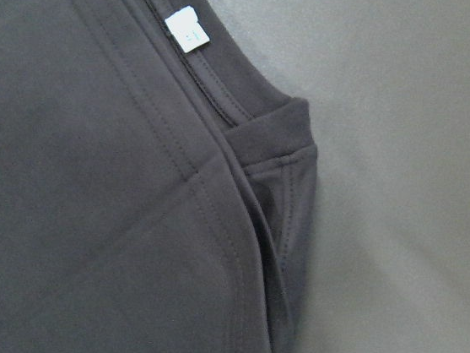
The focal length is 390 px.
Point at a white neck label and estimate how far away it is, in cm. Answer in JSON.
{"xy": [187, 29], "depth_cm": 17.2}
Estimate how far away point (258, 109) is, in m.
0.167
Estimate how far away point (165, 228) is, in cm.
16.7
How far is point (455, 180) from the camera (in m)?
0.162
